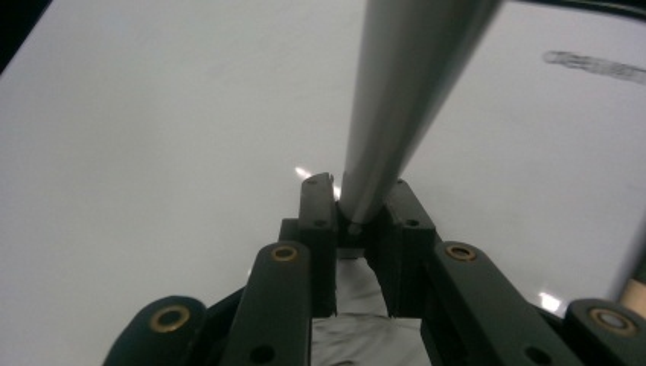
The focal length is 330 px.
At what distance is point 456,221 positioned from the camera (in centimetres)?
11.8

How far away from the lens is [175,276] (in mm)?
147

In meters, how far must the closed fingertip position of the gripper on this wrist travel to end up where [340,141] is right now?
0.039

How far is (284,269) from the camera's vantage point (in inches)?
2.66

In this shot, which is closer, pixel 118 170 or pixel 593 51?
pixel 593 51

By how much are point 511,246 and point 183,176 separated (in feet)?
0.474

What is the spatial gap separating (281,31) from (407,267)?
0.477 feet

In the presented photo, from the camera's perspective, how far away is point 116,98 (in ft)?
0.662

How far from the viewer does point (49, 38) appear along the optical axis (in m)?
0.252

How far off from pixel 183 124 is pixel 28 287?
0.125m

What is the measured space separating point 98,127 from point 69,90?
5.1 centimetres

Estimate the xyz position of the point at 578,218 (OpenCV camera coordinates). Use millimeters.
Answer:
(81, 11, 104)

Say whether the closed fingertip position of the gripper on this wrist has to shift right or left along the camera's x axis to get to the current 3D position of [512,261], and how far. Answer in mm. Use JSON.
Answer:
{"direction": "right", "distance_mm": 54}

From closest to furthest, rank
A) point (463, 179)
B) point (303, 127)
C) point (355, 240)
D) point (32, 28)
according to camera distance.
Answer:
1. point (355, 240)
2. point (463, 179)
3. point (303, 127)
4. point (32, 28)

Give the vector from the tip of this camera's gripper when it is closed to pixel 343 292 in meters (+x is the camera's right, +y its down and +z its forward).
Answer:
(-0.001, 0.030, 0.005)

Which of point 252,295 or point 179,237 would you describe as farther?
point 179,237

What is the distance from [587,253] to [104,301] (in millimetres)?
198

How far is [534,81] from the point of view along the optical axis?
0.394ft

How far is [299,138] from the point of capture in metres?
0.149

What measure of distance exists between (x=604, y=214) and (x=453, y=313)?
0.076m

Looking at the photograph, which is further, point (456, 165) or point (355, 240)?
point (456, 165)

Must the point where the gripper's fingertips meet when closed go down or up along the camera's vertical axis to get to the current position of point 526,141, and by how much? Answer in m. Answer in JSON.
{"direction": "up", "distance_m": 0.023}

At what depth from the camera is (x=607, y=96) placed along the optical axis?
0.110 m

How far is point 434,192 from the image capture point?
123 millimetres

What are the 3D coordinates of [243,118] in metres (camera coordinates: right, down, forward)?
(-0.039, -0.032, 0.163)

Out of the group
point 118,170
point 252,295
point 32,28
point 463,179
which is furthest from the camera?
point 32,28

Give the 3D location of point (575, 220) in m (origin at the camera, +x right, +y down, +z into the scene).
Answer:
(0.081, 0.012, 0.104)
